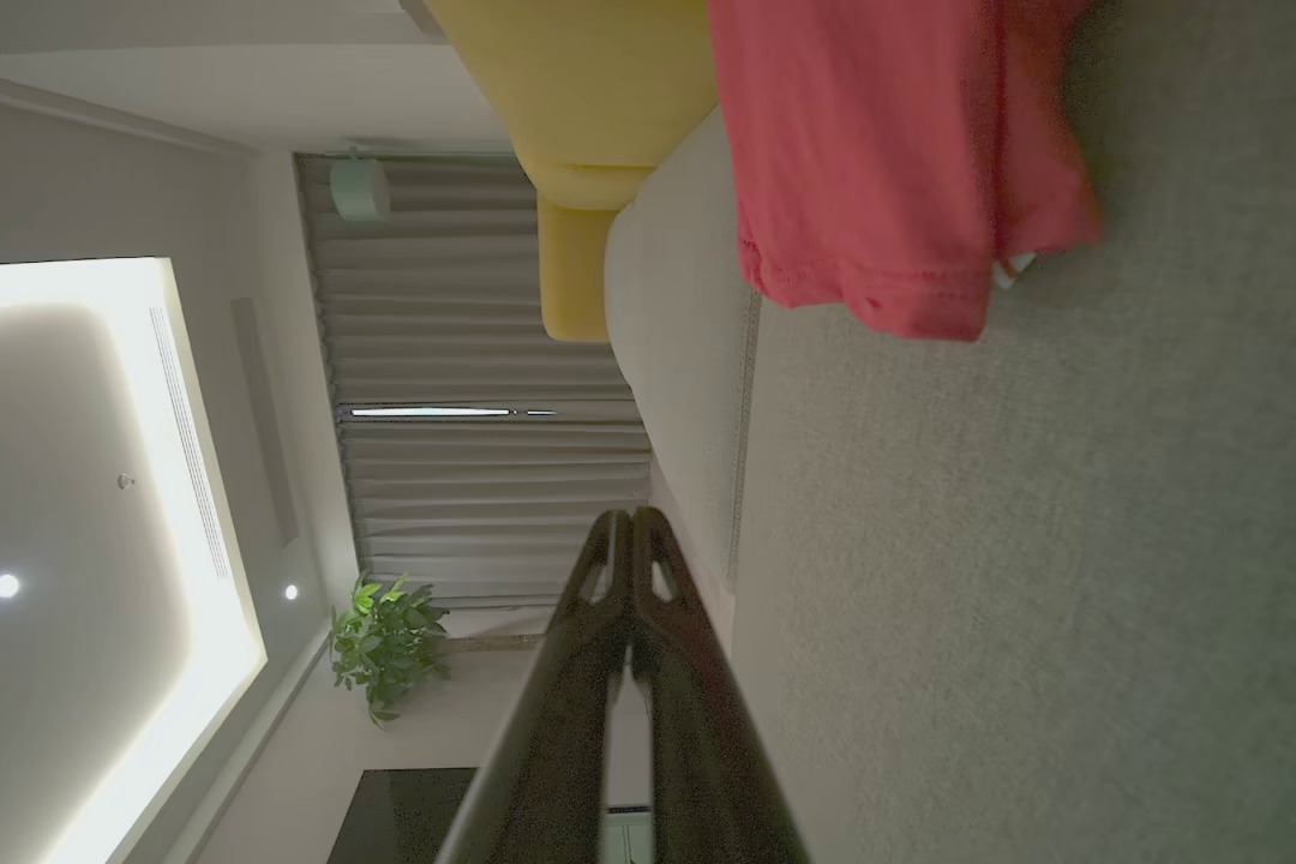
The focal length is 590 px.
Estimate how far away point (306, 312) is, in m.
3.42
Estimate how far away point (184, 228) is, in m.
2.71
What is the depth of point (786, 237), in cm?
21.3
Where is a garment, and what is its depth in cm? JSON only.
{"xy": [904, 145], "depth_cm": 14.0}
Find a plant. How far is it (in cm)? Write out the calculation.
Pixel: (387, 631)
Edges: (336, 682), (433, 606)
Size in the image = √((433 - 336)² + (682 - 606)²) = 123 px
True size ≈ 75.4 cm
Depth = focal length × true size / size in the image = 590 × 75.4 / 123 = 361.7 cm
